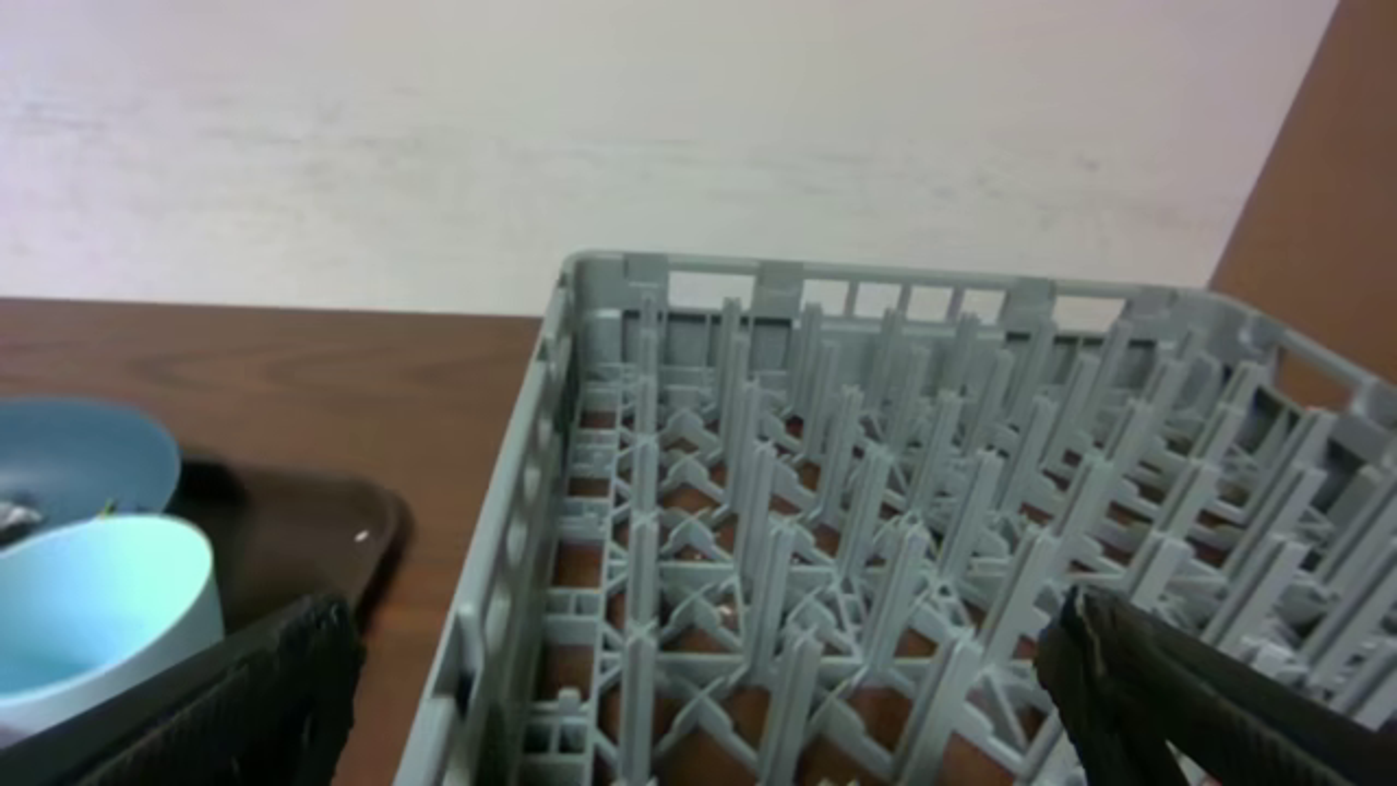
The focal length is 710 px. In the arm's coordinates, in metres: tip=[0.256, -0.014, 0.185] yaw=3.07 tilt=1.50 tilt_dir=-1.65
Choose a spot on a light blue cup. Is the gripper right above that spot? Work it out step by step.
Light blue cup: pixel (110, 590)
Spot straight below the gripper: below the picture
Gap right in the picture: about -0.206 m
Gap up in the picture: about 0.121 m
Picture right, in the arm's axes = (cos(yaw), sin(yaw)) = (cos(3.07), sin(3.07)) = (-0.997, 0.072)
Picture up, in the arm's axes = (-sin(yaw), cos(yaw)) = (-0.072, -0.997)
Move = gap right * picture right + gap up * picture up = -0.206 * (-0.997, 0.072) + 0.121 * (-0.072, -0.997) = (0.197, -0.135) m
Goal = tip + move = (0.256, -0.014) + (0.197, -0.135) = (0.453, -0.149) m
Length of the move = sqrt(0.197^2 + (-0.135)^2) = 0.239 m
Lined up (within 0.02 m)? 0.239 >= 0.02, so no
